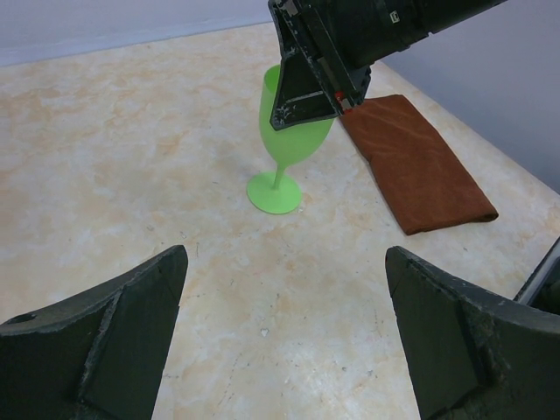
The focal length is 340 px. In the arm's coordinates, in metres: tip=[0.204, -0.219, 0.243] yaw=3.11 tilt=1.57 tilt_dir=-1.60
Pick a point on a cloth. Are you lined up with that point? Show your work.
Cloth: pixel (430, 192)
Where the gripper would land if lowered straight down: (237, 381)
Offset right in the image ≈ 0.265 m
Offset up in the image ≈ 0.275 m
Image right, in the arm's axes = (cos(yaw), sin(yaw)) = (cos(3.11), sin(3.11)) = (-1.000, 0.032)
Image up, in the arm's axes = (-sin(yaw), cos(yaw)) = (-0.032, -1.000)
Move = offset right × image right + offset up × image up = 0.265 × (-1.000, 0.032) + 0.275 × (-0.032, -1.000) = (-0.274, -0.267) m
Goal = tip + move = (0.204, -0.219) + (-0.274, -0.267) = (-0.070, -0.486) m
Length of the move = √((-0.274)² + (-0.267)²) = 0.383 m
Lined up (within 0.02 m)? 0.383 ≥ 0.02, so no
